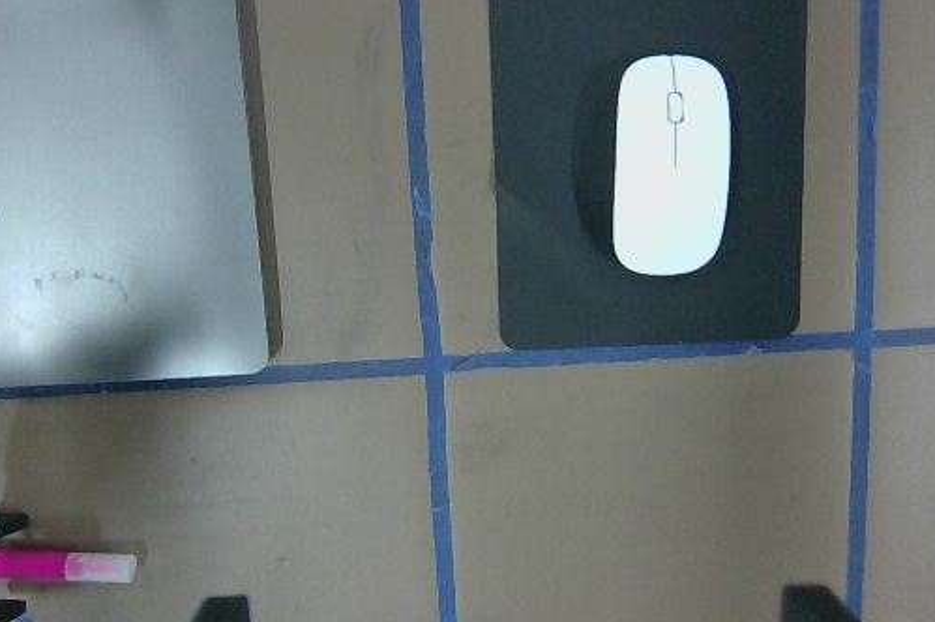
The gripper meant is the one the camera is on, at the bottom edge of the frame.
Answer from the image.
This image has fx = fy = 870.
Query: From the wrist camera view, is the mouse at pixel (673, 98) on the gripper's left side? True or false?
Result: False
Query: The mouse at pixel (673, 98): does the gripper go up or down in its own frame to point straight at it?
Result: Up
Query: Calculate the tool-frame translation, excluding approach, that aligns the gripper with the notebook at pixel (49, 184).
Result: Left 22.1 centimetres / up 8.3 centimetres
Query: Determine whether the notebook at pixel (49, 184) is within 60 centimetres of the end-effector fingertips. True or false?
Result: True
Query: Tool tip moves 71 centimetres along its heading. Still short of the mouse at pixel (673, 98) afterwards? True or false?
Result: False
